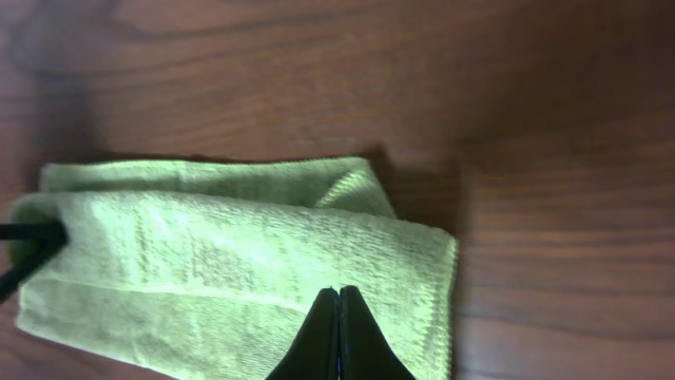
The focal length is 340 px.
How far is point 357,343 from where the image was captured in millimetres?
63

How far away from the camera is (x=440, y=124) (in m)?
0.151

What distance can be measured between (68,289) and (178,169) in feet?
0.430

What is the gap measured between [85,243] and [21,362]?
14.1 centimetres

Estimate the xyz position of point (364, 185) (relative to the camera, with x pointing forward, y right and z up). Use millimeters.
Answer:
(158, 14, 2)

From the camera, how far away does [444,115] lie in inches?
5.91

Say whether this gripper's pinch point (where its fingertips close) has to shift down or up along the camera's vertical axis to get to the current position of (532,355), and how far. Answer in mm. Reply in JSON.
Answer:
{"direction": "down", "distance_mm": 34}

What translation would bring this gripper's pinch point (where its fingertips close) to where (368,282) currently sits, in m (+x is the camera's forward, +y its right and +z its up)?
(0.054, 0.015, -0.006)

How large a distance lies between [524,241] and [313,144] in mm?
105

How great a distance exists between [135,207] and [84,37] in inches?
5.21

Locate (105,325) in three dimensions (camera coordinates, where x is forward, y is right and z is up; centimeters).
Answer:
(22.6, -15.3, -9.1)

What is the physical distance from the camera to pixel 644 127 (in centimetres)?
12.5

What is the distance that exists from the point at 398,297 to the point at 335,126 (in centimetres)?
8.5

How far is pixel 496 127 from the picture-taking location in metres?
0.143

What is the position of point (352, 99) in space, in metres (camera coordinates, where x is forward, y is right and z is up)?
(0.165, 0.009, 0.043)

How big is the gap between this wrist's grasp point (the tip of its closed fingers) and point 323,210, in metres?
0.069

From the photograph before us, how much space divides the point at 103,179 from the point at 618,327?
287 millimetres

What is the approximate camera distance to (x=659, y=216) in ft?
0.406

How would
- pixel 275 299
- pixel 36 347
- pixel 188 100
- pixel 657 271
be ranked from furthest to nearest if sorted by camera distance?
1. pixel 36 347
2. pixel 188 100
3. pixel 275 299
4. pixel 657 271

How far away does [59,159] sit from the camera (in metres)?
0.249

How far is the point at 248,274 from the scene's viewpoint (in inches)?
7.00

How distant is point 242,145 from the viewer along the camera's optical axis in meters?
0.190

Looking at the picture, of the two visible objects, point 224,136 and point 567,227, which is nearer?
point 567,227

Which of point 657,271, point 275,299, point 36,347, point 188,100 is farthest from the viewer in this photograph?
point 36,347

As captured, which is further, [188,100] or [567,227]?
[188,100]

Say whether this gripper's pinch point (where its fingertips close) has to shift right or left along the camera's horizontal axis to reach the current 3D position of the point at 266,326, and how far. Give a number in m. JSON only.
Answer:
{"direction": "left", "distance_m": 0.036}
